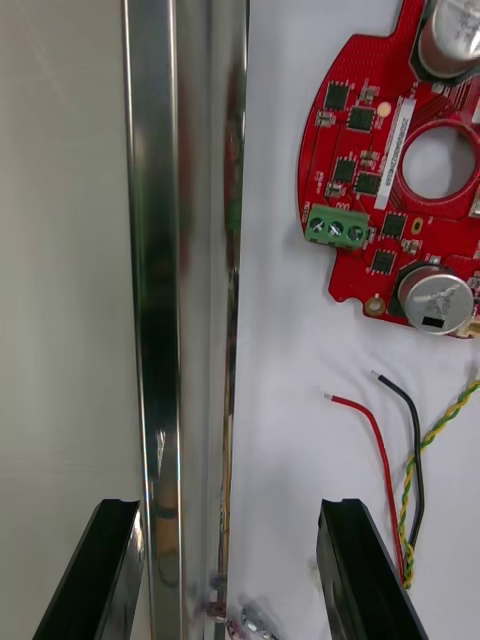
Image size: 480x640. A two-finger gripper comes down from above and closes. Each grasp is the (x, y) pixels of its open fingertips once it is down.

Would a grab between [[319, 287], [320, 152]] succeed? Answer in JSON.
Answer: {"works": true}

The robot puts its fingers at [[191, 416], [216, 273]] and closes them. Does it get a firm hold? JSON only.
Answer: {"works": false, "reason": "misses"}

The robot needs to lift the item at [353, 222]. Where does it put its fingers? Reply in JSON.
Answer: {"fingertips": [[321, 278], [339, 165]]}

